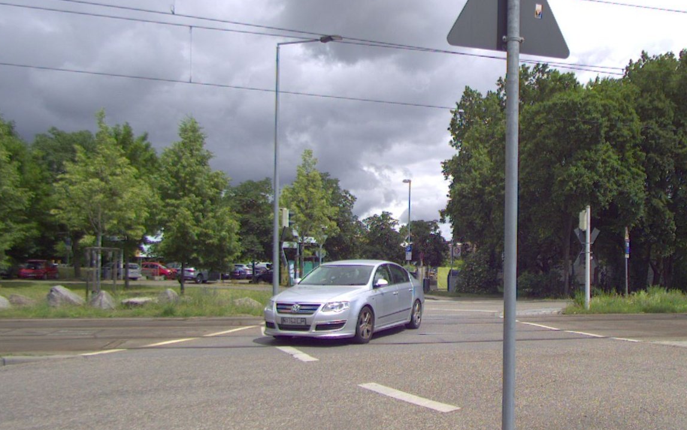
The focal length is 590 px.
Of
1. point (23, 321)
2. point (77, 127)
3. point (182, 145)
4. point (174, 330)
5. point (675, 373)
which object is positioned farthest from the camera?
point (77, 127)

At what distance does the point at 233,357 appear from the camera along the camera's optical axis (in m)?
8.36

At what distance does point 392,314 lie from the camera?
1155 cm

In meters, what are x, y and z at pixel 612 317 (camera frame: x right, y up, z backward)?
(6.81, -2.48, -14.07)

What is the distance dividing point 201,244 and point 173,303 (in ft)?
49.1

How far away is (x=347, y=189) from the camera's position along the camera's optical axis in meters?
50.8

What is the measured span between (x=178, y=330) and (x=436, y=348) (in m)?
5.26

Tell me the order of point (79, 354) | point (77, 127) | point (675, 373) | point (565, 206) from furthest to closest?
point (77, 127), point (565, 206), point (79, 354), point (675, 373)

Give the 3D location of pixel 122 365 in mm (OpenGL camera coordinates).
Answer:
(-2804, -1873, -7974)

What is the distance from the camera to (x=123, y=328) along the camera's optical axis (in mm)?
12019

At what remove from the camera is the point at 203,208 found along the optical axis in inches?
1169

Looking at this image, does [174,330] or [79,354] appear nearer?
[79,354]

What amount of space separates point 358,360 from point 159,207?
23.1 meters

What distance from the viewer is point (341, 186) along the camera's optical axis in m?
49.4

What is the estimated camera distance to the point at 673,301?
58.9 ft

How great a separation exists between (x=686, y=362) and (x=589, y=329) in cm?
360

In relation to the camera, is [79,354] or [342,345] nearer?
[79,354]

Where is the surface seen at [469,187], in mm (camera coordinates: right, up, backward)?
(8476, 1801, -39210)

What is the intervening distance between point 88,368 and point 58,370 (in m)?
0.32

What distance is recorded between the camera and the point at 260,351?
876 centimetres

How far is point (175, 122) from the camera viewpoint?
30.7m

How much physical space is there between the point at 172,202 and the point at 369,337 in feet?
69.8
